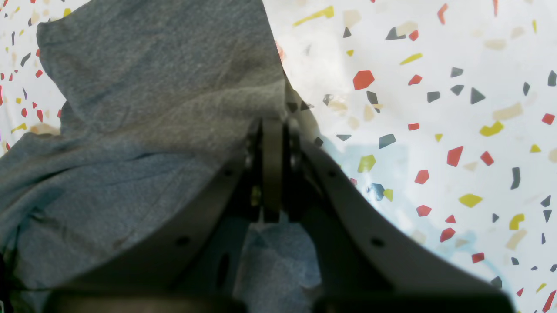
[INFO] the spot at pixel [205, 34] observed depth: 16.0 centimeters.
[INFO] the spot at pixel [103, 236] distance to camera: 19.5 centimeters.
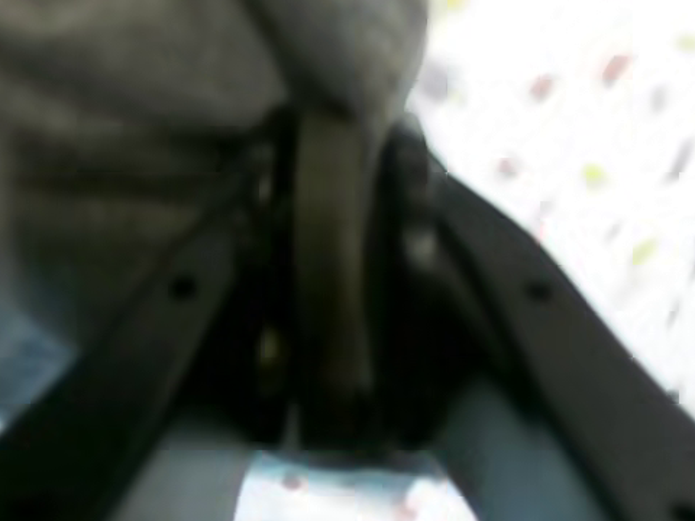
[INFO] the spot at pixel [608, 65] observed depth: 23.4 centimeters.
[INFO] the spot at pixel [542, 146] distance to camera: 23.8 centimeters.
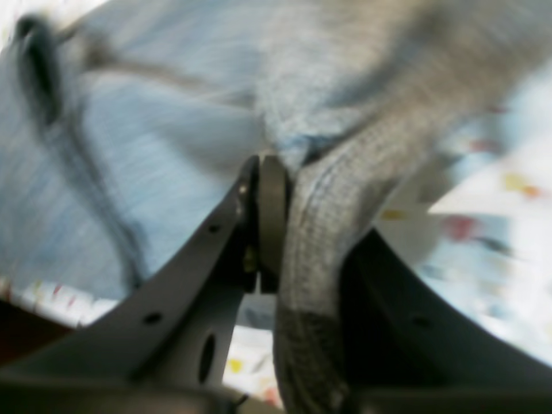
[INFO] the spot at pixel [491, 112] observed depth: 12.9 centimeters.
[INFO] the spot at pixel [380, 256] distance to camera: 7.5 centimeters.
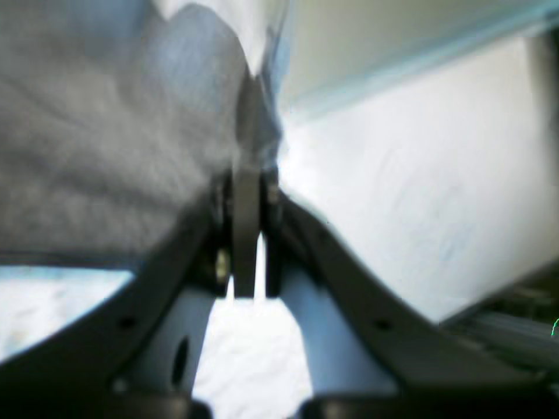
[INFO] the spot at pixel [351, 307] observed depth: 6.2 centimeters.
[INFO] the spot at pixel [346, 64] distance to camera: 32.0 centimeters.
